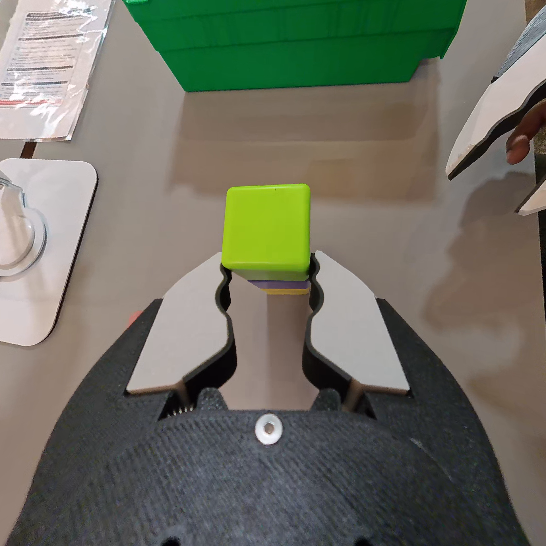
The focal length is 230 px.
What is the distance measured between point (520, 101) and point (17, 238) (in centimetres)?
46.8

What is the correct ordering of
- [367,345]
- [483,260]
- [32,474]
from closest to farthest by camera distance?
[367,345] < [483,260] < [32,474]

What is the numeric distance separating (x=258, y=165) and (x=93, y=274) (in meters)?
0.225

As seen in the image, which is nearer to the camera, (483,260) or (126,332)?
(126,332)

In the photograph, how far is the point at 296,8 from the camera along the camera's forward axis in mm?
191

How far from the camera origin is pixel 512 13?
0.246 meters

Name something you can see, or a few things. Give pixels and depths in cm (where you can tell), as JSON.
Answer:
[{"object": "clear-sleeved paper sheet", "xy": [44, 65]}, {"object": "green plastic bin", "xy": [295, 44], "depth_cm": 22.0}, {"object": "lime-green cube", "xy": [267, 227], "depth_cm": 11.3}]

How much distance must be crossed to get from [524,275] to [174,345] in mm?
280

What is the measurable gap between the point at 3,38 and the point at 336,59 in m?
0.534

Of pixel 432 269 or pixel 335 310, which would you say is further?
pixel 432 269

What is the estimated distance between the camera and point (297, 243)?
10.9cm

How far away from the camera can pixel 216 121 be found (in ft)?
0.908

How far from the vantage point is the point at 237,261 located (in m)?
0.113

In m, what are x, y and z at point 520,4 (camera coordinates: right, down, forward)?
(0.266, -0.289, 0.247)

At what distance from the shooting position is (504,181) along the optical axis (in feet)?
0.708

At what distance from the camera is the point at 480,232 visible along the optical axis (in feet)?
0.690

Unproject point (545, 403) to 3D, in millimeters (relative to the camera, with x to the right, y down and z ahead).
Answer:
(213, 102, 180)

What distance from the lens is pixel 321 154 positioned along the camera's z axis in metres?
0.249
